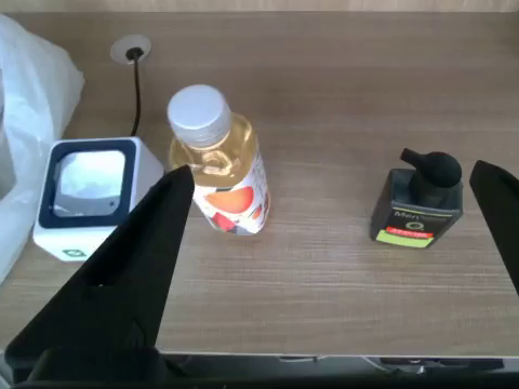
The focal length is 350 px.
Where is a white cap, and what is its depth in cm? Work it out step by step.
Location: (199, 113)
Opposite edges: (173, 128), (225, 102)
Span in pixels = sqrt((225 - 173)^2 + (128 - 102)^2) = 58 px
Physical span: about 3.8 cm
Depth = focal length * physical span / span in pixels = 350 * 3.8 / 58 = 22.9 cm
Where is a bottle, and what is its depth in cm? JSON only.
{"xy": [213, 146], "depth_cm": 24.9}
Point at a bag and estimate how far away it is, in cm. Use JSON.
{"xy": [30, 77], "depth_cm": 38.5}
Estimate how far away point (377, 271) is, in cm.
37.2
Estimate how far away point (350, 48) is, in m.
0.502
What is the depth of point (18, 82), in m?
0.371
